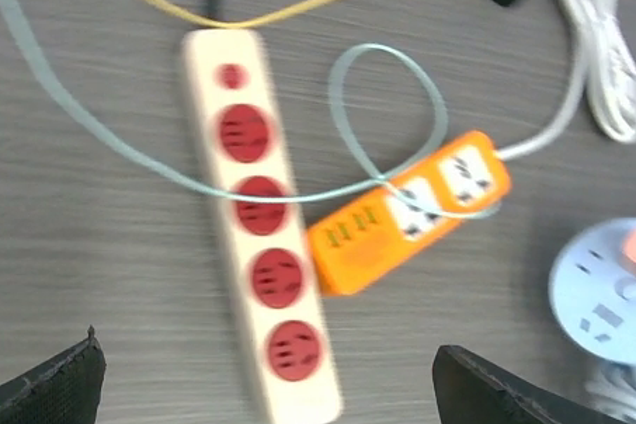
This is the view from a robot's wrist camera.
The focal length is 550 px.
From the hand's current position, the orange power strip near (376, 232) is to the right.
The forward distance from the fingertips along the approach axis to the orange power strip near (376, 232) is 172 mm.
